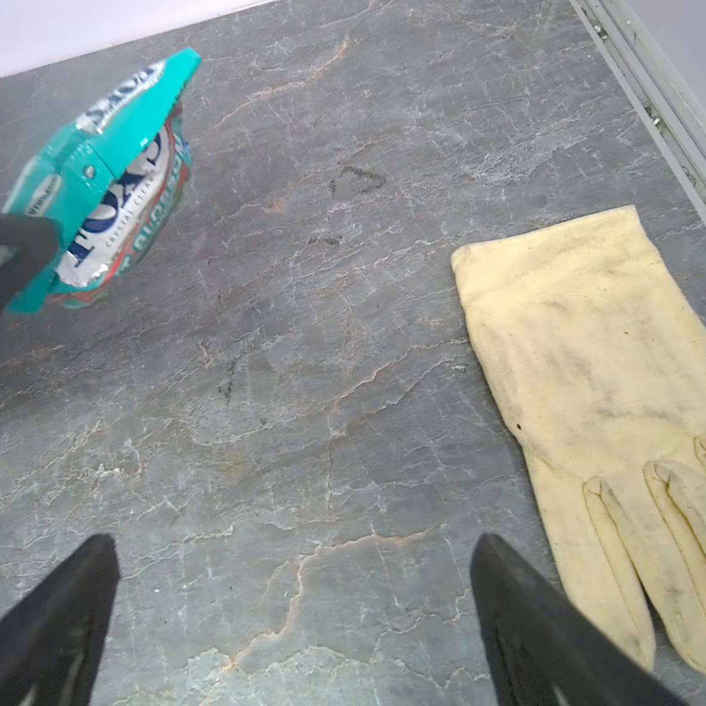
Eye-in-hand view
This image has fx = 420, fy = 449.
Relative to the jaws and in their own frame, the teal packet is 77 mm to the left, 58 mm up and 124 mm forward.
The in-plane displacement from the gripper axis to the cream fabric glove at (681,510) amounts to 211 mm to the right and 99 mm down.
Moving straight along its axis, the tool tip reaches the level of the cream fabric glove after 93 mm.
